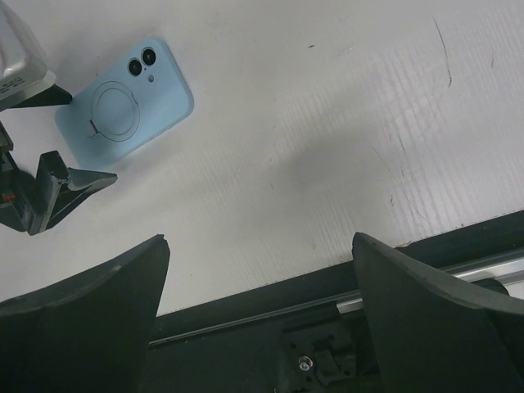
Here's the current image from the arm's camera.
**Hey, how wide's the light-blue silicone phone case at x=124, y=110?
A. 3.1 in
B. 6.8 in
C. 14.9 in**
A.

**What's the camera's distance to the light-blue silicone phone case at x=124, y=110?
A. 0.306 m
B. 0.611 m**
A.

